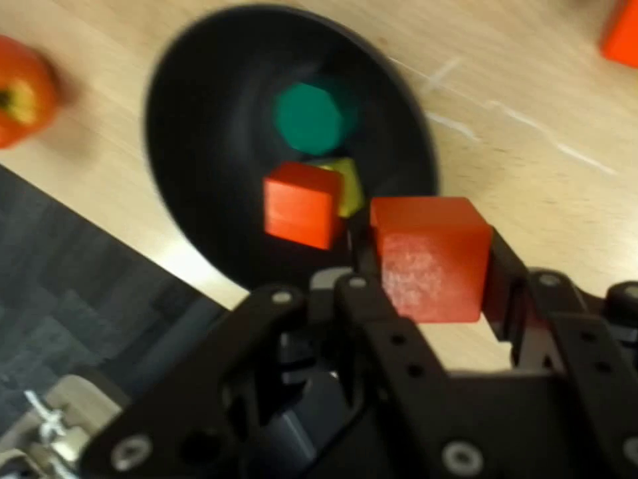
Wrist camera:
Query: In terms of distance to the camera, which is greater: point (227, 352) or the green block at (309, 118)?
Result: The green block at (309, 118).
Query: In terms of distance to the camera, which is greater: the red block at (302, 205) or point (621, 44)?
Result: The red block at (302, 205).
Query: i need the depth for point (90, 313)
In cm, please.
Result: 208.3 centimeters.
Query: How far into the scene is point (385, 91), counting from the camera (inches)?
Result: 11.0 inches.
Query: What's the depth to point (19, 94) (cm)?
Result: 33.4 centimeters.
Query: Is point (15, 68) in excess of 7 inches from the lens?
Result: Yes.
